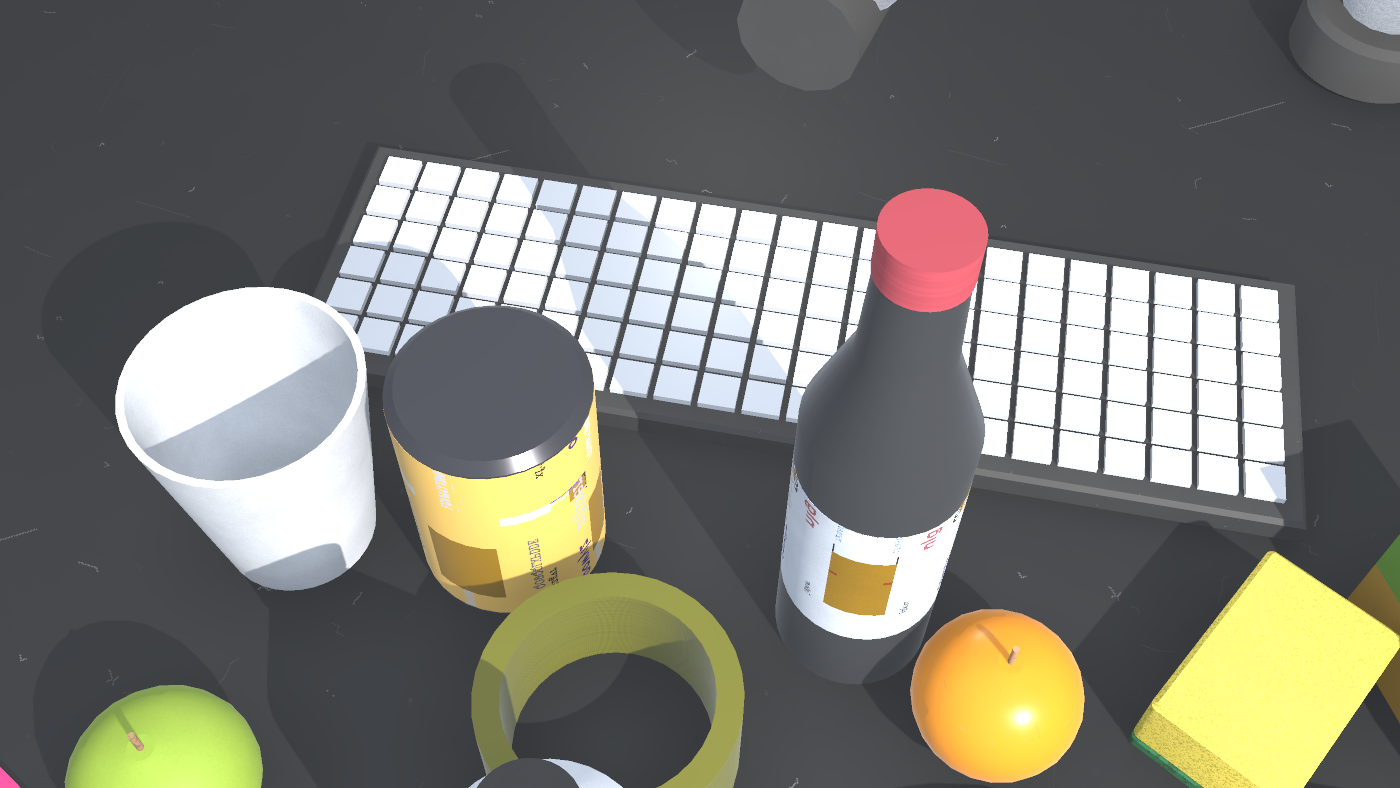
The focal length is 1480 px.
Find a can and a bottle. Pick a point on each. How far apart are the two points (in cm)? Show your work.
Can: at (498, 452), depth ≈ 50.0 cm
Bottle: at (885, 451), depth ≈ 44.7 cm
Difference across the image ≈ 12.4 cm
Depth difference = 50.0 − 44.7 = 5.3 cm
Straight-line distance = √(difference across the image² + depth difference²) = √(12.4² + 5.3²) = 13.5 cm
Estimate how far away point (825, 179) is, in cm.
72.2
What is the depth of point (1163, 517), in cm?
61.1
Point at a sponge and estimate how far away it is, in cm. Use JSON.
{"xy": [1266, 684], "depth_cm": 53.5}
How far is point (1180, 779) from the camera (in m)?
0.549
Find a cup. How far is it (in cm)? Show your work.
Location: (255, 418)
Opposite edges: (173, 313), (372, 534)
Size in pixels = √((372 − 173)² + (534 − 313)²) = 297 px
True size ≈ 11.6 cm
Distance = focal length × true size ÷ size in pixels = 1480 × 11.6 ÷ 297 = 57.8 cm
